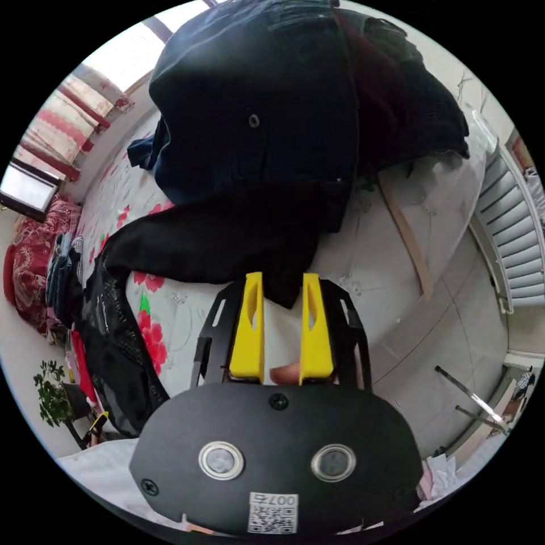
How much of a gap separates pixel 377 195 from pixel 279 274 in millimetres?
197

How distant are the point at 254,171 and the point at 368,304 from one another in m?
0.214

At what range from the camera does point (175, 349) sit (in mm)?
231

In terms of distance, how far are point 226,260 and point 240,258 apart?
0.022m

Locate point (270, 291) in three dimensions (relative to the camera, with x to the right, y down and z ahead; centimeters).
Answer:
(-0.3, 1.7, 18.8)

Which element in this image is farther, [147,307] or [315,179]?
[147,307]

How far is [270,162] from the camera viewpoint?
0.155m

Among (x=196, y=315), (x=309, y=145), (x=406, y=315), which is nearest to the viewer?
(x=309, y=145)

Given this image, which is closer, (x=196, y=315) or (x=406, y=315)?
(x=406, y=315)

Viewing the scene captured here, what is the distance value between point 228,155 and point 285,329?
0.236 meters

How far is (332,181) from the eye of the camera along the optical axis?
5.41 inches

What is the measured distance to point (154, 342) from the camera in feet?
0.815

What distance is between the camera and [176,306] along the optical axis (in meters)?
0.245

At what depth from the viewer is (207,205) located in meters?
0.220

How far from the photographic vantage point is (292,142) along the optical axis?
131mm

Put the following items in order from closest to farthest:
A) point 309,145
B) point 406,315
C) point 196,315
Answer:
point 309,145 → point 406,315 → point 196,315

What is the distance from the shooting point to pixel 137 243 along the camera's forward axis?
0.263m

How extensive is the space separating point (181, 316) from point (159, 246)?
0.132 m

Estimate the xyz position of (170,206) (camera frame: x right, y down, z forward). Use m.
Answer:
(-0.229, -0.156, 0.293)

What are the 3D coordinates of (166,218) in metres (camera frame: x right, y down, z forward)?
(-0.209, -0.115, 0.260)

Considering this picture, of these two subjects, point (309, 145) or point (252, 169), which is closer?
point (309, 145)

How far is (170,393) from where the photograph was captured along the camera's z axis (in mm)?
217

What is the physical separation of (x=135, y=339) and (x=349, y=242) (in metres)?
0.432
